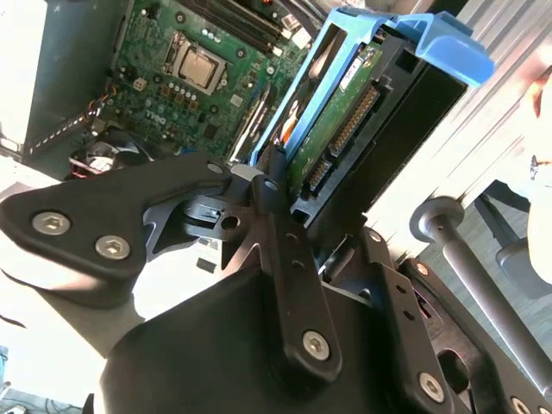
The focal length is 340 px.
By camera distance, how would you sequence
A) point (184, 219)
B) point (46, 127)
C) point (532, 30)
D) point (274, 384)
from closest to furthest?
1. point (274, 384)
2. point (184, 219)
3. point (46, 127)
4. point (532, 30)

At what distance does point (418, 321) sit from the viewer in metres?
0.085

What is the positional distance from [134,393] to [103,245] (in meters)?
0.030

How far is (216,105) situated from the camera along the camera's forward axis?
423mm

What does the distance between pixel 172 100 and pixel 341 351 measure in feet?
1.332

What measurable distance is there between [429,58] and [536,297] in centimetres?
88.6

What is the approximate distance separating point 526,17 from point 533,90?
0.272 ft

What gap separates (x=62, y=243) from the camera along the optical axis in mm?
65

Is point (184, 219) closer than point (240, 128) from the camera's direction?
Yes

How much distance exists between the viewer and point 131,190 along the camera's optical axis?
85mm

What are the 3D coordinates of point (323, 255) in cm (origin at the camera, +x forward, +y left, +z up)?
(12.9, -1.8, -1.9)

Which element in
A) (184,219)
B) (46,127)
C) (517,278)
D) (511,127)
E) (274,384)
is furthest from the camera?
(517,278)

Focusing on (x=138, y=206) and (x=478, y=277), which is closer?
(x=138, y=206)

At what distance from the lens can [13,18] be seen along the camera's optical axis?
252 mm

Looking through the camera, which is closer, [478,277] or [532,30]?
[532,30]

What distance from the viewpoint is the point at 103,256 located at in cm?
6.7

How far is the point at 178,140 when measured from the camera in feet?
1.466

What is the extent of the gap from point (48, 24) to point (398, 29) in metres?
0.275

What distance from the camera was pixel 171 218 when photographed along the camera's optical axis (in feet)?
0.346

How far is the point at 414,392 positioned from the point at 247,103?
1.295ft

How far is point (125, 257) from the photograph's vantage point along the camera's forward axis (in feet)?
0.227

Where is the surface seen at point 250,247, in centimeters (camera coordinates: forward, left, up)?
(9.7, 0.7, -1.2)

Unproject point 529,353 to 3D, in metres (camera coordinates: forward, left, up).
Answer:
(0.417, -0.313, -0.183)
